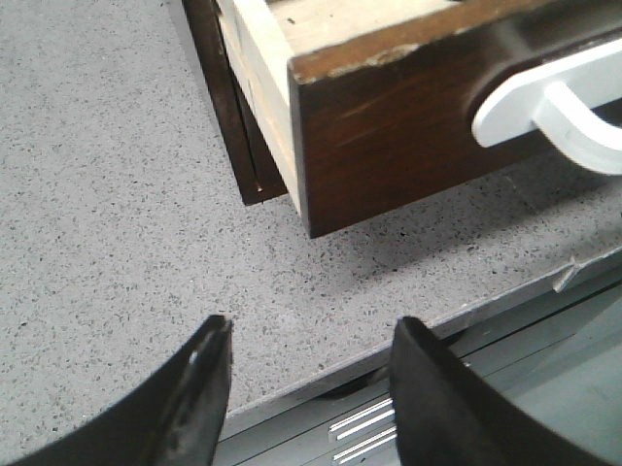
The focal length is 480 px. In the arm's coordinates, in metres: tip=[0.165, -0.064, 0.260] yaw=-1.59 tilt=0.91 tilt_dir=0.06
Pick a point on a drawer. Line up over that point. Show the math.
Drawer: at (363, 91)
Spot straight below the gripper: (328, 433)
Gap right in the picture ≈ 0.015 m
Gap up in the picture ≈ 0.056 m
Picture right, in the arm's axes = (cos(yaw), sin(yaw)) = (cos(-1.59), sin(-1.59)) = (-0.019, -1.000)
Picture up, in the arm's axes = (-sin(yaw), cos(yaw)) = (1.000, -0.019)
Move = gap right × picture right + gap up × picture up = 0.015 × (-0.019, -1.000) + 0.056 × (1.000, -0.019) = (0.056, -0.016) m
Goal = tip + move = (0.165, -0.064) + (0.056, -0.016) = (0.221, -0.080) m
Distance to move = √(0.056² + (-0.016)²) = 0.058 m
Lined up already (within 0.02 m)? 0.058 ≥ 0.02, so no
